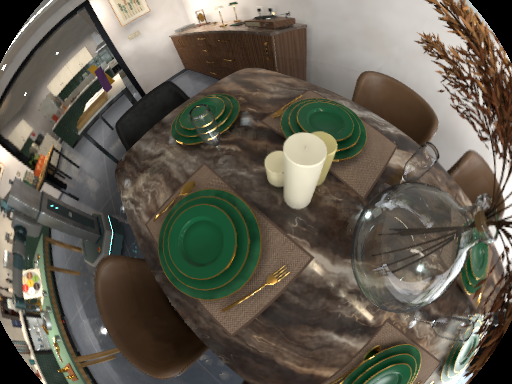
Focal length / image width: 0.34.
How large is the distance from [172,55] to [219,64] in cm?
148.5

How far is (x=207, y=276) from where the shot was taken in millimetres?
373

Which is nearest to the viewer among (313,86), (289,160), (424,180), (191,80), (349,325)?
(289,160)

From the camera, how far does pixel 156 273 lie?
430 mm

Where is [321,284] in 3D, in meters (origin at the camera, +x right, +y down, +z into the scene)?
(0.162, 0.228, 0.363)

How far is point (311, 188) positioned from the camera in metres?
0.34

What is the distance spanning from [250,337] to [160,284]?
0.989ft

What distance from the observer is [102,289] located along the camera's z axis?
0.37m

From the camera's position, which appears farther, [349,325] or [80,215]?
[80,215]

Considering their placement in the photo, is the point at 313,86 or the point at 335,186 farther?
the point at 313,86

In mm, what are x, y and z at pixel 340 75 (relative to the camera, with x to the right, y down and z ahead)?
(783, -1080, 1212)

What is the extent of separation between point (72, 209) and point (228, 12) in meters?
2.78

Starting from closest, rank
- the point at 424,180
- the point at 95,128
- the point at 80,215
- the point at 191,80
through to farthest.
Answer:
the point at 424,180 < the point at 80,215 < the point at 191,80 < the point at 95,128

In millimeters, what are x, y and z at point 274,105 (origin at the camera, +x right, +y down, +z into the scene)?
(75, -350, 636)

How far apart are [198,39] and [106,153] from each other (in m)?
1.85

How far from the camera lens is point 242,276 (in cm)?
38.5

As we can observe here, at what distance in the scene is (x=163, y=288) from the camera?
409 mm

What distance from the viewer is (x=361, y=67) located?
0.98m

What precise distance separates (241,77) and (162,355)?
1.27 m

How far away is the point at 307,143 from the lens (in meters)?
0.28

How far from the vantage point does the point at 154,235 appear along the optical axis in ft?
1.58

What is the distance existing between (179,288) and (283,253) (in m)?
0.30

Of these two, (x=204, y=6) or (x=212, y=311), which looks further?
(x=204, y=6)
